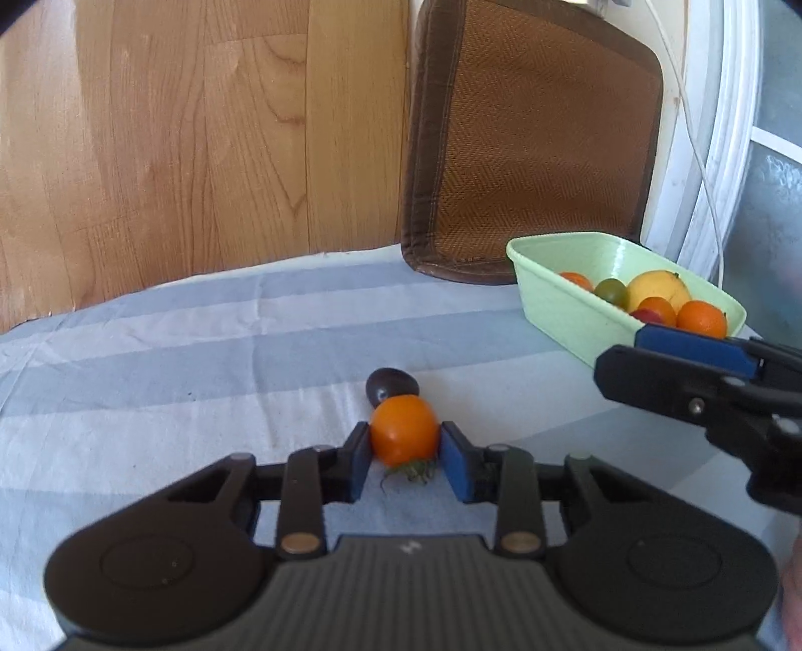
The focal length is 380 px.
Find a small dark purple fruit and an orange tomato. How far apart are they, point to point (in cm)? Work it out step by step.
Small dark purple fruit: pixel (385, 383), depth ≈ 17.7 cm
Orange tomato: pixel (405, 428), depth ≈ 14.1 cm
Gap in the image plane ≈ 1.7 cm
Depth gap = 17.7 - 14.1 = 3.6 cm
Total distance = sqrt(gap in the image plane^2 + depth gap^2) = sqrt(1.7^2 + 3.6^2) = 4.0 cm
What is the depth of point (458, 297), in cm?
30.5
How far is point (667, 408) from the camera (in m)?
0.10
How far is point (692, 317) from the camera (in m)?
0.19
